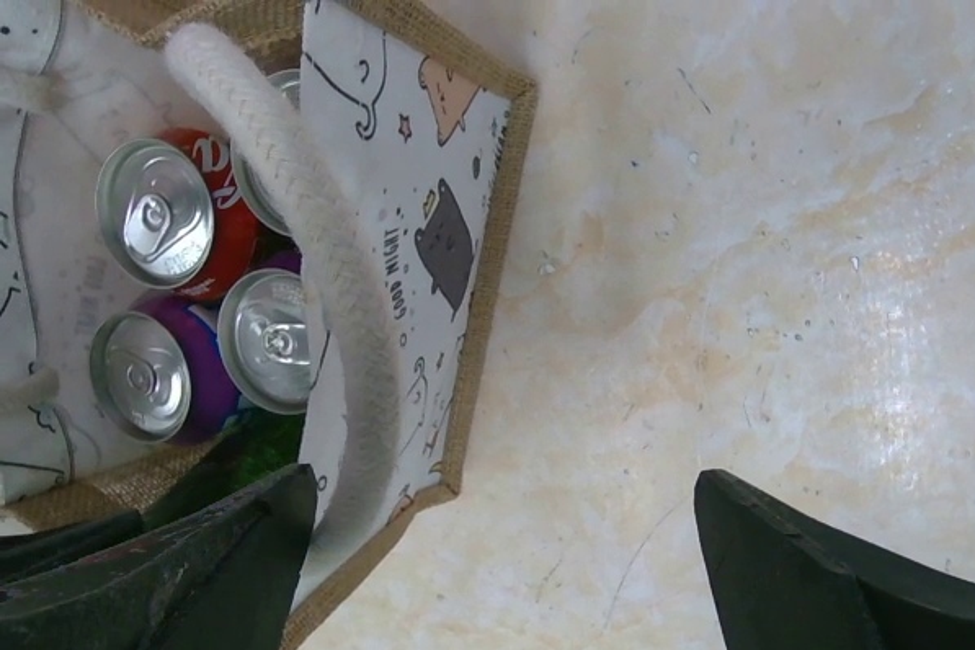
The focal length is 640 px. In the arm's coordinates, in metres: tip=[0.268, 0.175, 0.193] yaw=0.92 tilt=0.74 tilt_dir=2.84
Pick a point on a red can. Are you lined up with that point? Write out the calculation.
Red can: pixel (175, 219)
Where the gripper would land if lowered straight down: (620, 375)
Error right in the image ~ -0.148 m
Error up in the image ~ 0.069 m
Image right, in the arm's axes = (cos(yaw), sin(yaw)) = (cos(0.92), sin(0.92)) = (0.606, 0.796)
Image up, in the arm's axes = (-sin(yaw), cos(yaw)) = (-0.796, 0.606)
Move = error right * image right + error up * image up = -0.148 * (0.606, 0.796) + 0.069 * (-0.796, 0.606) = (-0.145, -0.076) m
New position = tip + move = (0.268, 0.175) + (-0.145, -0.076) = (0.123, 0.099) m
Length of the move = sqrt((-0.145)**2 + (-0.076)**2) = 0.164 m
Lined up (within 0.02 m)? 0.164 >= 0.02, so no
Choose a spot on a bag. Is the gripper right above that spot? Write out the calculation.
Bag: pixel (394, 172)
Where the gripper would land if lowered straight down: (620, 375)
Error right in the image ~ -0.060 m
Error up in the image ~ 0.082 m
Image right, in the arm's axes = (cos(yaw), sin(yaw)) = (cos(0.92), sin(0.92)) = (0.606, 0.796)
Image up, in the arm's axes = (-sin(yaw), cos(yaw)) = (-0.796, 0.606)
Move = error right * image right + error up * image up = -0.060 * (0.606, 0.796) + 0.082 * (-0.796, 0.606) = (-0.102, 0.002) m
New position = tip + move = (0.268, 0.175) + (-0.102, 0.002) = (0.166, 0.177) m
Length of the move = sqrt((-0.102)**2 + 0.002**2) = 0.102 m
Lined up (within 0.02 m)? 0.102 >= 0.02, so no
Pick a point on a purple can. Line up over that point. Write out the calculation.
Purple can: pixel (165, 387)
Where the gripper would land if lowered straight down: (620, 375)
Error right in the image ~ -0.163 m
Error up in the image ~ 0.004 m
Image right, in the arm's axes = (cos(yaw), sin(yaw)) = (cos(0.92), sin(0.92)) = (0.606, 0.796)
Image up, in the arm's axes = (-sin(yaw), cos(yaw)) = (-0.796, 0.606)
Move = error right * image right + error up * image up = -0.163 * (0.606, 0.796) + 0.004 * (-0.796, 0.606) = (-0.102, -0.127) m
New position = tip + move = (0.268, 0.175) + (-0.102, -0.127) = (0.166, 0.048) m
Length of the move = sqrt((-0.102)**2 + (-0.127)**2) = 0.163 m
Lined up to begin with (within 0.02 m)? 0.163 >= 0.02, so no
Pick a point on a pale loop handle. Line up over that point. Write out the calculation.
Pale loop handle: pixel (208, 64)
Where the gripper would land if lowered straight down: (620, 375)
Error right in the image ~ -0.033 m
Error up in the image ~ 0.079 m
Image right, in the arm's axes = (cos(yaw), sin(yaw)) = (cos(0.92), sin(0.92)) = (0.606, 0.796)
Image up, in the arm's axes = (-sin(yaw), cos(yaw)) = (-0.796, 0.606)
Move = error right * image right + error up * image up = -0.033 * (0.606, 0.796) + 0.079 * (-0.796, 0.606) = (-0.083, 0.022) m
New position = tip + move = (0.268, 0.175) + (-0.083, 0.022) = (0.185, 0.197) m
Length of the move = sqrt((-0.083)**2 + 0.022**2) = 0.086 m
Lined up to begin with (within 0.02 m)? 0.086 >= 0.02, so no
